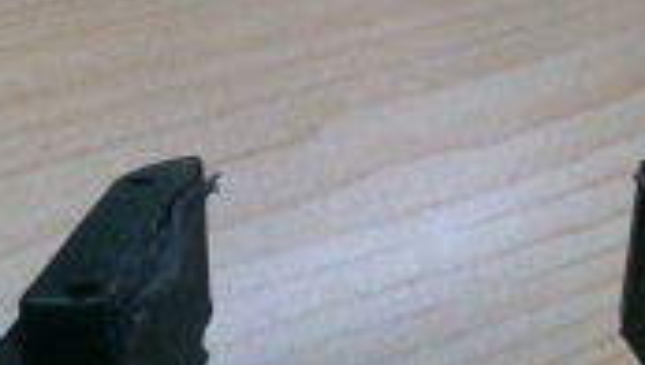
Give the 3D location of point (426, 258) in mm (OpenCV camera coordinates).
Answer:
(22, 16, 172)

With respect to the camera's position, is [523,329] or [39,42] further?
[39,42]

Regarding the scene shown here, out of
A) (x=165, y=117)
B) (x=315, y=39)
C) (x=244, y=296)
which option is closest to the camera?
(x=244, y=296)

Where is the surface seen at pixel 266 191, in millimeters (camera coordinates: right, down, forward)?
(-12, 2, 174)

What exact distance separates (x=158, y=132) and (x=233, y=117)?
0.056ft

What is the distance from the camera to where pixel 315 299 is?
16.1 cm

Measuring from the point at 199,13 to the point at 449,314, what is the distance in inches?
3.80

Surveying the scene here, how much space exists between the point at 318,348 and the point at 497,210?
0.06 metres

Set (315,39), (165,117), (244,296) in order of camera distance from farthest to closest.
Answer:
(315,39), (165,117), (244,296)

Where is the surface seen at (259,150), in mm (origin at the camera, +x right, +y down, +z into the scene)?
(-14, -7, 181)

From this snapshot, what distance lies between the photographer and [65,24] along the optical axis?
7.55 inches

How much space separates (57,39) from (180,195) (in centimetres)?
11.3

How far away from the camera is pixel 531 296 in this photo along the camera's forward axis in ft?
0.56

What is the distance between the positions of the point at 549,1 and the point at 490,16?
0.02 metres

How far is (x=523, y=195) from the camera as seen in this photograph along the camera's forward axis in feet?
0.61

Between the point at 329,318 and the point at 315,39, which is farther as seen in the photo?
the point at 315,39

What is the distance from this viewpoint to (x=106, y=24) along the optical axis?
19.4 cm

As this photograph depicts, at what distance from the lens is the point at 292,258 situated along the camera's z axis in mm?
166

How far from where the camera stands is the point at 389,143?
0.616ft

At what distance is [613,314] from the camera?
0.17m

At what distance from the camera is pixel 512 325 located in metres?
0.17

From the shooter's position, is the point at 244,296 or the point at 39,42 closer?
the point at 244,296

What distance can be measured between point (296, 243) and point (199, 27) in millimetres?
64
